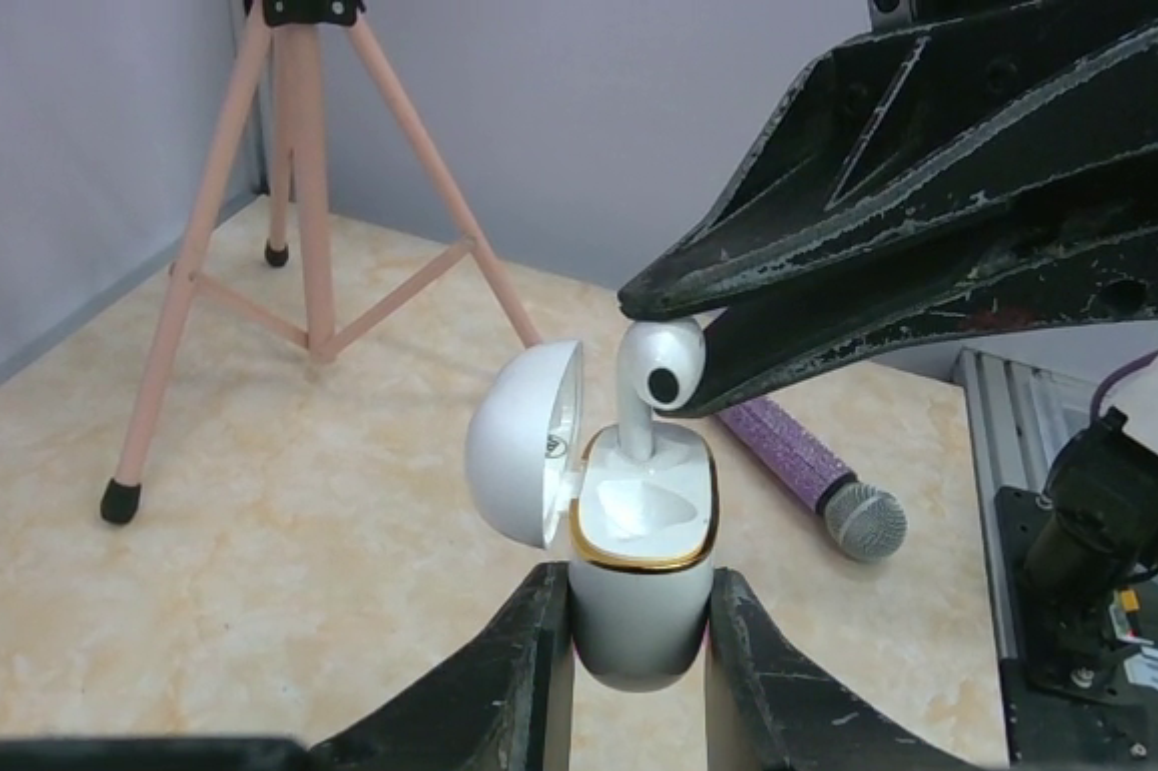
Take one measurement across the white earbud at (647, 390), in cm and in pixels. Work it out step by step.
True size ≈ 1.3 cm
Edge pixels: (618, 390), (694, 390)
Size in the image = 694 − 618 = 76 px
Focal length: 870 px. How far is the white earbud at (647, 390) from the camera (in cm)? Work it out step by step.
Depth = focal length × true size / size in the image = 870 × 1.3 / 76 = 14.9 cm
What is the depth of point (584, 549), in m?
0.12
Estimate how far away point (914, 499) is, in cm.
67.8
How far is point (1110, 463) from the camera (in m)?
0.52
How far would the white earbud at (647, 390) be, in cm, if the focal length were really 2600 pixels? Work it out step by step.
Depth = focal length × true size / size in the image = 2600 × 1.3 / 76 = 44.5 cm
